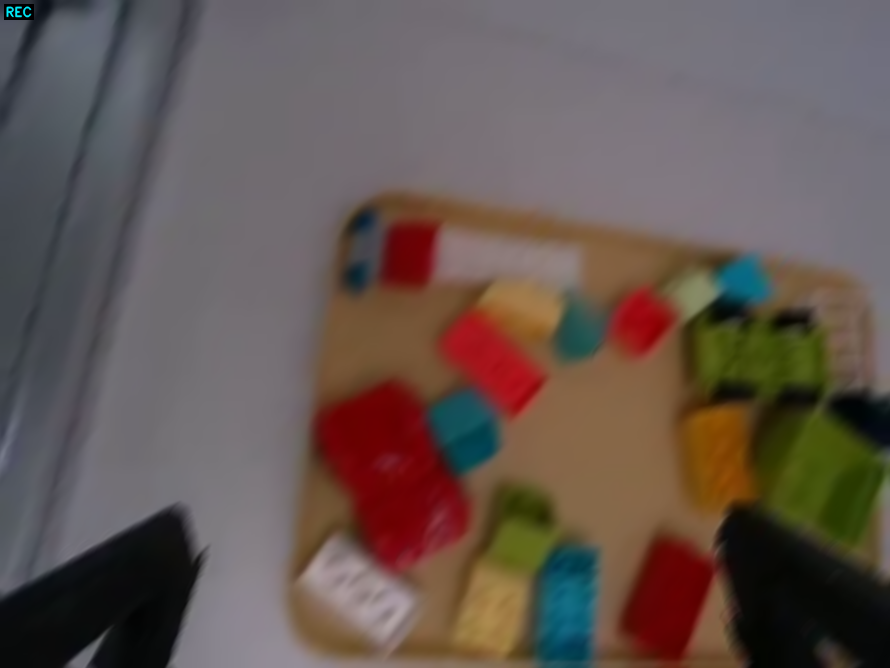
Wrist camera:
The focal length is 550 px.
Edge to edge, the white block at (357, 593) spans 35mm.
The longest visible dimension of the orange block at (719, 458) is 69mm.
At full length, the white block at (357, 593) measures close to 67mm.
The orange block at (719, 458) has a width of 40mm.
